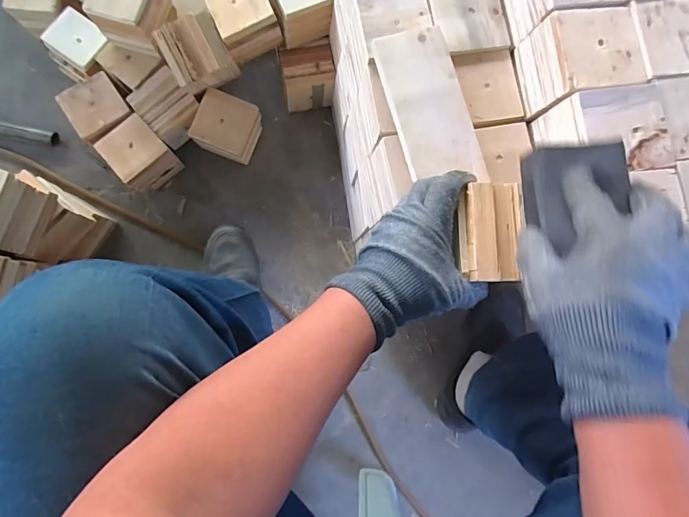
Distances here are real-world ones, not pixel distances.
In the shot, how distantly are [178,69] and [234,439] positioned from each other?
589 mm

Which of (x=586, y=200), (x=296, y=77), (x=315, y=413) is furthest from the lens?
(x=296, y=77)

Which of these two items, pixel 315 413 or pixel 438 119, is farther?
pixel 438 119

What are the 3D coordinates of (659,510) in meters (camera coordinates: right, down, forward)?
(0.184, 0.147, 0.261)

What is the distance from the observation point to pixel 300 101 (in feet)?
2.462

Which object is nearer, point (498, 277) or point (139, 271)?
point (139, 271)

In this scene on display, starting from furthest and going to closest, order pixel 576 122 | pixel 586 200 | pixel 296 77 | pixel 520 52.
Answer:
pixel 296 77, pixel 520 52, pixel 576 122, pixel 586 200

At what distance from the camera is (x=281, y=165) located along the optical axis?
2.547 ft

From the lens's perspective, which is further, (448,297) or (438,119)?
(438,119)

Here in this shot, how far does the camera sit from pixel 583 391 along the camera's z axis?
0.936ft

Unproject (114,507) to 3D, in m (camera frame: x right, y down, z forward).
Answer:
(-0.116, 0.124, 0.209)

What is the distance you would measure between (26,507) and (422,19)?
1.938ft

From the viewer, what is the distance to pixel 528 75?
50.7 cm

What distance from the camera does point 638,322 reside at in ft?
0.935

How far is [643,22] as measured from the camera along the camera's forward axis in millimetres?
458

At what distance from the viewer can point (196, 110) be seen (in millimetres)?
715

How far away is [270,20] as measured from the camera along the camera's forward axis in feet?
2.110

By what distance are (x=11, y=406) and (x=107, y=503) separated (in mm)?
86

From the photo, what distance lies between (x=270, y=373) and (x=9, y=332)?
15.9 cm

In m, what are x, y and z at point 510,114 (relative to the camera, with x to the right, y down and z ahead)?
(0.203, -0.178, 0.513)

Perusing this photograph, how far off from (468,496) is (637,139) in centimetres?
64.2

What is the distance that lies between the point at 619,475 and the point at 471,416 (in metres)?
0.414

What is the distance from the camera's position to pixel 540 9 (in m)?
0.466
